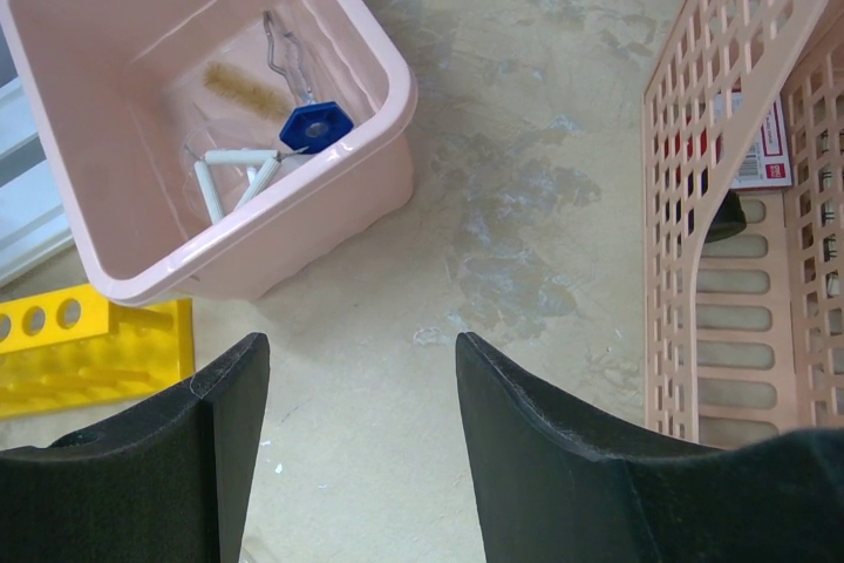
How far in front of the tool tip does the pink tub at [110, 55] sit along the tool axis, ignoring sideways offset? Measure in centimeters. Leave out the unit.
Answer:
35.2
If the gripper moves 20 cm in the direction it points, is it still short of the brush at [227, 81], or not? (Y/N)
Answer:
Y
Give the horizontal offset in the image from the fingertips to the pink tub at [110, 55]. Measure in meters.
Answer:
0.221 to the left
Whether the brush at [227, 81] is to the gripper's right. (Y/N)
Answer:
N
